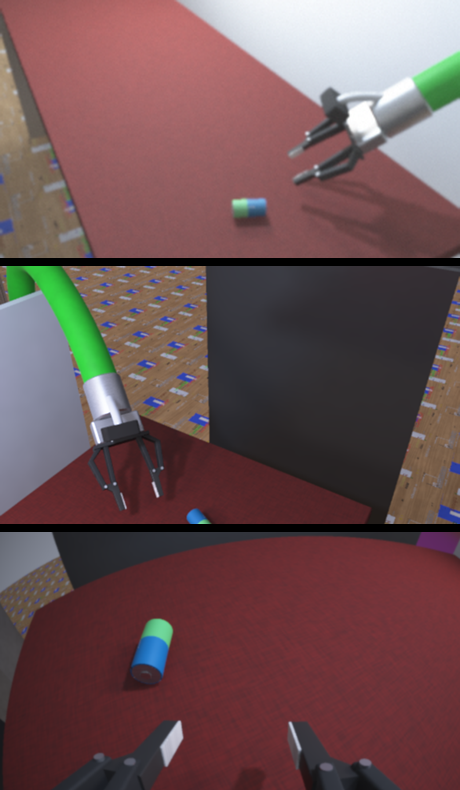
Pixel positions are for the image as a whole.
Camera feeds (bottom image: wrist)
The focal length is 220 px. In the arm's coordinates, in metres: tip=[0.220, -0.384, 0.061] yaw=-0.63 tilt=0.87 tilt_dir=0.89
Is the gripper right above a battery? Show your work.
Battery: at (151, 652)
Spot straight below the gripper: (235, 750)
Gap right in the picture ≈ -0.064 m
Gap up in the picture ≈ 0.062 m
Picture right, in the arm's axes = (cos(yaw), sin(yaw)) = (cos(-0.63), sin(-0.63)) = (0.808, -0.589)
Picture up, in the arm's axes = (-sin(yaw), cos(yaw)) = (0.589, 0.808)
Move = gap right × picture right + gap up × picture up = -0.064 × (0.808, -0.589) + 0.062 × (0.589, 0.808) = (-0.015, 0.088) m
Goal = tip + move = (0.220, -0.384) + (-0.015, 0.088) = (0.205, -0.296) m
Distance to move = √((-0.015)² + 0.088²) = 0.089 m
Lined up (within 0.02 m)? 0.089 ≥ 0.02, so no
